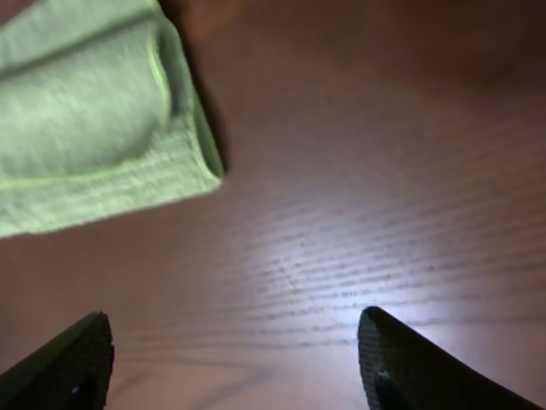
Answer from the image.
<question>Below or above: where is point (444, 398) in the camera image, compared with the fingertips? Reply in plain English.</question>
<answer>In the camera image, point (444, 398) is below the fingertips.</answer>
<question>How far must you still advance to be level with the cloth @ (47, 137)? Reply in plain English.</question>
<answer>13.5 centimetres along the approach axis.</answer>
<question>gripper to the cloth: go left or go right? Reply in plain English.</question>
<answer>It's left for the cloth.</answer>
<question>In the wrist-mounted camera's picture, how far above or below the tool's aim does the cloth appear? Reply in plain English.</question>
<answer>About 1.8 centimetres up.</answer>
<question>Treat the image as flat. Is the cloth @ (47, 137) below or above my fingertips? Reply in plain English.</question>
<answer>In the image, the cloth @ (47, 137) is above the fingertips.</answer>
